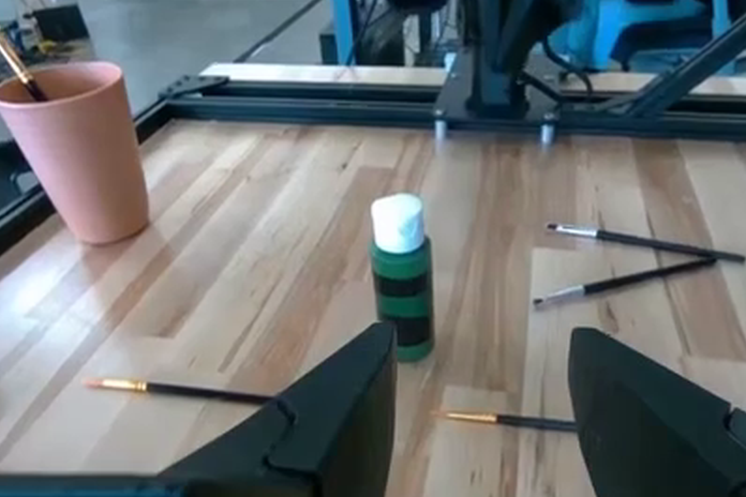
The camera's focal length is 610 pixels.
Question: Seen from behind a backlit sign showing this photo, does the white cap at pixel (396, 212) appear to the left or right of the orange cup at pixel (72, 130)?
Answer: Left.

Question: Shifting my gaze from the white cap at pixel (396, 212) to the orange cup at pixel (72, 130) in this shot, do my eyes move right or left?
Answer: Left.

Question: If a banner gradually covered the image from the bottom up, which of the orange cup at pixel (72, 130) or the small green bottle at pixel (400, 250) would be hidden first?
Answer: The small green bottle.

